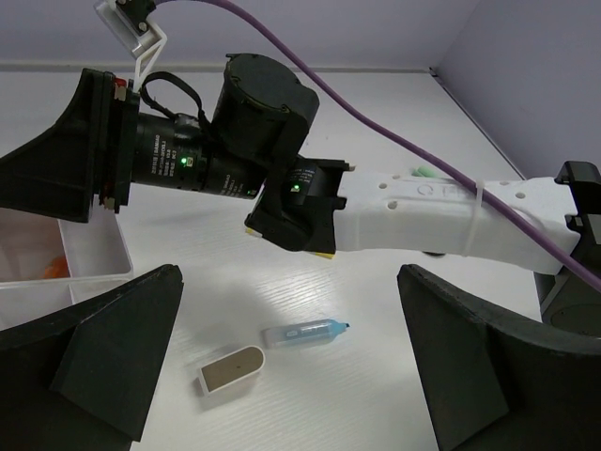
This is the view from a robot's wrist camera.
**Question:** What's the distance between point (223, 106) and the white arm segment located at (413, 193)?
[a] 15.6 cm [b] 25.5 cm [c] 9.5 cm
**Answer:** a

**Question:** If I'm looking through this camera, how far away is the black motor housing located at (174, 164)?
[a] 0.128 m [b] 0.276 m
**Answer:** b

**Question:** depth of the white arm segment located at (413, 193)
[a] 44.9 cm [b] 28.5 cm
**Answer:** b

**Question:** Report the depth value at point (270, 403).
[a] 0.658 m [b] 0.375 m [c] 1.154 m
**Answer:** b

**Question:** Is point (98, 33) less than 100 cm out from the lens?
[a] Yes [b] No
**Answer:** a

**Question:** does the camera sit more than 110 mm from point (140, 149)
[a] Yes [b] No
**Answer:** a

